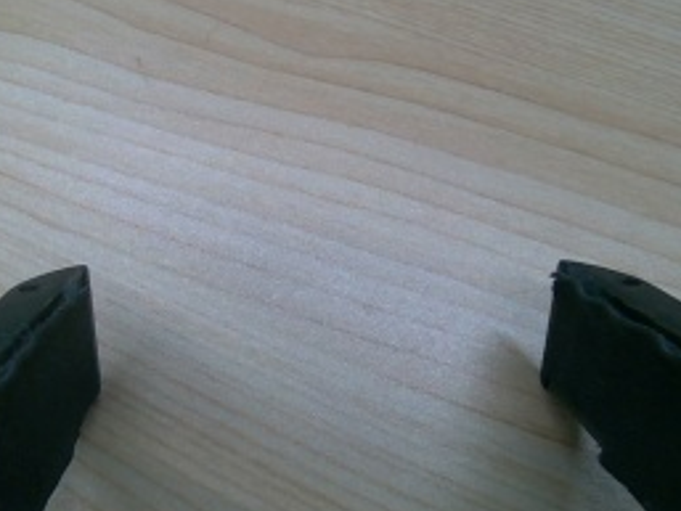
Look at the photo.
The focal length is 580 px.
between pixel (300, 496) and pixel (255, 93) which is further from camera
pixel (255, 93)
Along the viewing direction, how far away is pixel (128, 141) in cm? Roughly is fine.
12
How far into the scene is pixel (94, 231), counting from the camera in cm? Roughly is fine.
11
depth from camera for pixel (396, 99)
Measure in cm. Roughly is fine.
14
